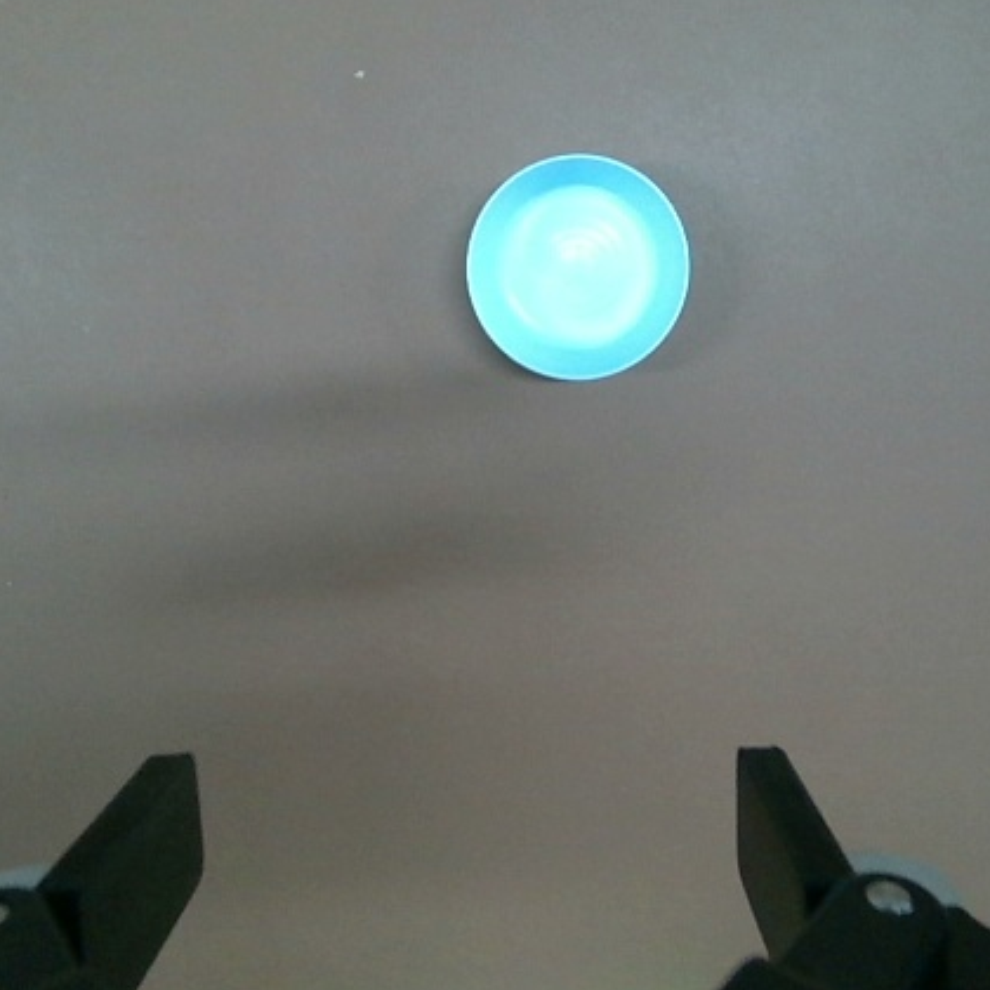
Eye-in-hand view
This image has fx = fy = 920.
Relative to my fingers, the blue bowl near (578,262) is on my right.
Ignoring sideways offset, the blue bowl is ahead of the fingertips along the approach axis by three hundred seventy-eight millimetres.
Looking through the wrist camera, the vertical separation between the gripper's forward line and the blue bowl is one hundred fifteen millimetres up.
